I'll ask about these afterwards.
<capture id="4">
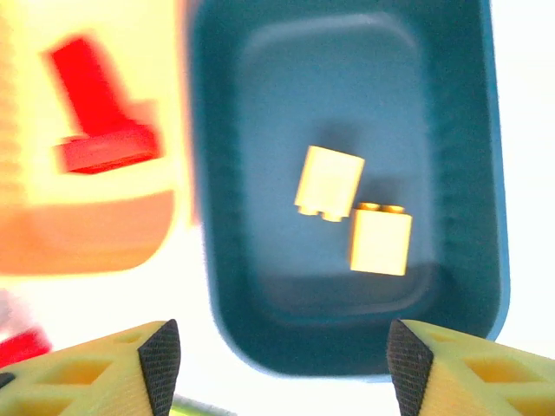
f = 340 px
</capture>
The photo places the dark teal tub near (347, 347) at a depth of 8.5 inches.
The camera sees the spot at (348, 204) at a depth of 8.4 inches.
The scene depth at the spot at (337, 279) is 9.7 inches.
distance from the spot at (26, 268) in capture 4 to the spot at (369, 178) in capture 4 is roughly 9.5 inches
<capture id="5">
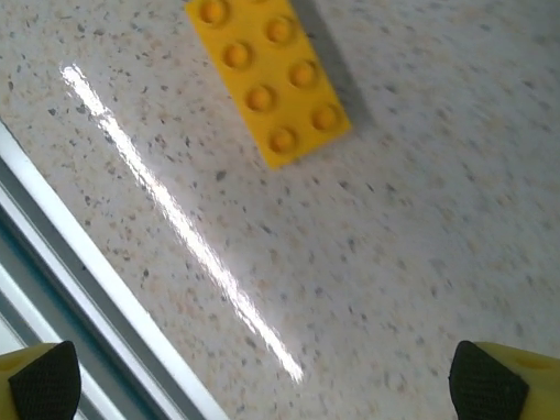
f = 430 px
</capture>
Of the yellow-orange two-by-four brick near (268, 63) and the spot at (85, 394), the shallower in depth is the yellow-orange two-by-four brick near (268, 63).
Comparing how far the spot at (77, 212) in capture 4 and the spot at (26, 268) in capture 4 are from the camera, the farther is the spot at (77, 212) in capture 4.
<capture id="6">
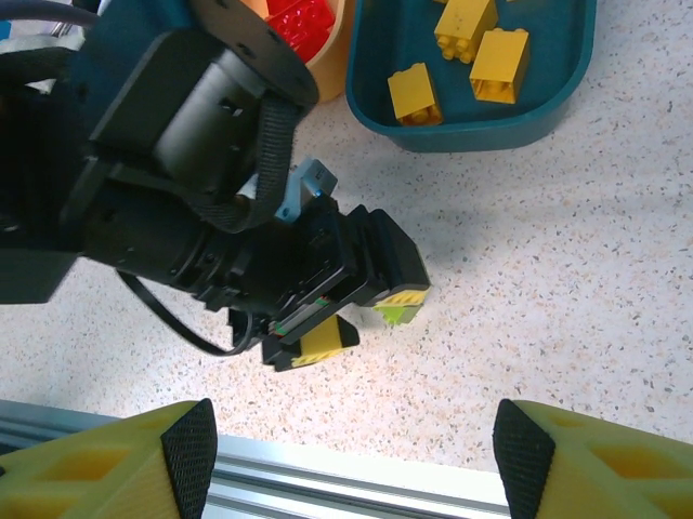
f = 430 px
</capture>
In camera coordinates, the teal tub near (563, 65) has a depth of 12.3 inches.
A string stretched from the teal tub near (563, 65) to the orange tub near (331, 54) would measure 7.0 inches.
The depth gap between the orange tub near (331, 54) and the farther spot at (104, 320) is 5.8 inches.
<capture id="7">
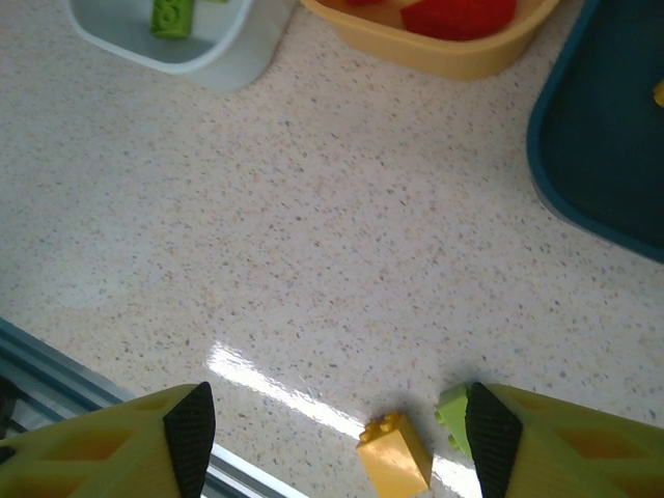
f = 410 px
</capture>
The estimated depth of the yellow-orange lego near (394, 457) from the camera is 9.7 inches.
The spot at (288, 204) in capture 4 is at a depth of 9.9 inches.
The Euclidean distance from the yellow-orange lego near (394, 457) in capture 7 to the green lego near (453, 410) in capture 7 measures 1.8 inches.
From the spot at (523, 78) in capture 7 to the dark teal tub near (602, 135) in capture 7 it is 2.4 inches.
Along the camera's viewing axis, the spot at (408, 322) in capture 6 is 13.0 inches out.
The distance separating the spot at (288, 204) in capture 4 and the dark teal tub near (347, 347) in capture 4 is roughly 4.1 inches.
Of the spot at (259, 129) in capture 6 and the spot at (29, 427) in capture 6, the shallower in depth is the spot at (259, 129) in capture 6.
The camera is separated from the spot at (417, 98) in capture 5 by 6.3 inches.
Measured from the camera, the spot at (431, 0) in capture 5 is 6.0 inches away.
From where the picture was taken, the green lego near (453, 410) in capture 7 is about 9.4 inches away.
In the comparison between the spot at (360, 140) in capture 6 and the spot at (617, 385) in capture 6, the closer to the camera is the spot at (617, 385) in capture 6.
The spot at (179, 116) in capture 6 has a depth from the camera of 5.4 inches.
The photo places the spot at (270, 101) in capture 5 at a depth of 5.6 inches.
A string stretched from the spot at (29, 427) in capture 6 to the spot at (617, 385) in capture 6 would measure 24.8 inches.
